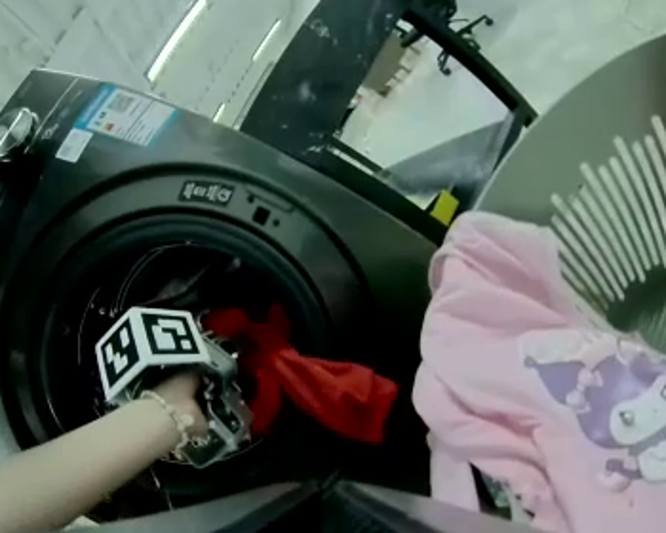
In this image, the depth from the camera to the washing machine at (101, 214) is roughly 27.3 cm.
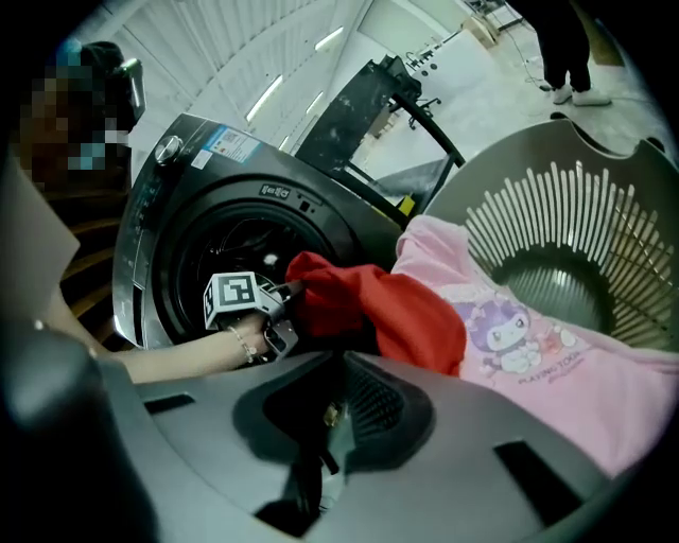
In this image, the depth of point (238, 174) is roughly 24.1 cm.
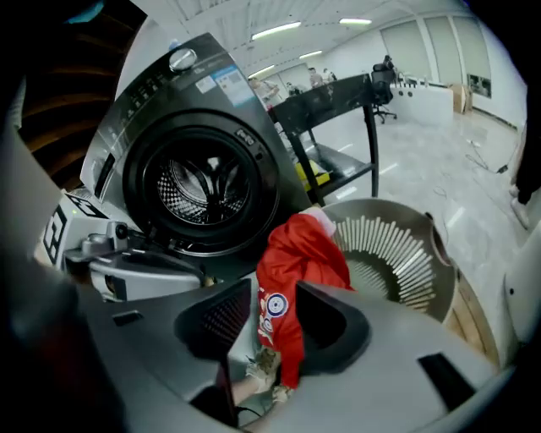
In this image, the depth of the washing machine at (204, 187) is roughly 74.7 cm.
